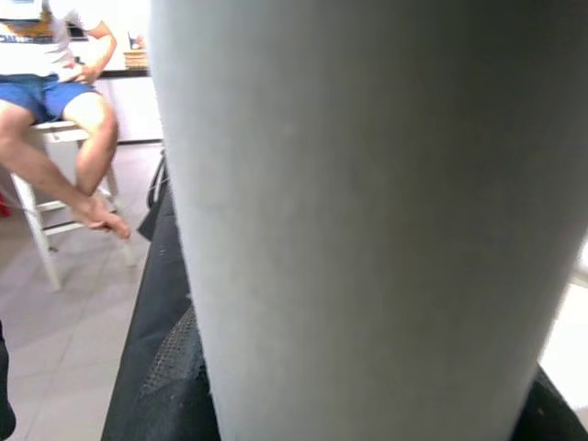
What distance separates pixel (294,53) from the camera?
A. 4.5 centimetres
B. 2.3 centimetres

A. 4.5 centimetres

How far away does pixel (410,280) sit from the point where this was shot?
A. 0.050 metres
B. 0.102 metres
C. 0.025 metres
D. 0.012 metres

A. 0.050 metres

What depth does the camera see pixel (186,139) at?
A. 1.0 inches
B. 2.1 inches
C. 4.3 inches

B. 2.1 inches

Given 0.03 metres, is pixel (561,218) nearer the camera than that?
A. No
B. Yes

A. No

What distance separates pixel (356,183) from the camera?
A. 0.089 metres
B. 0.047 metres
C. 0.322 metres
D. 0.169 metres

B. 0.047 metres

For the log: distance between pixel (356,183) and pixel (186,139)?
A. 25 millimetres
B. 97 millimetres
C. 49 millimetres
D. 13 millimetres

A. 25 millimetres

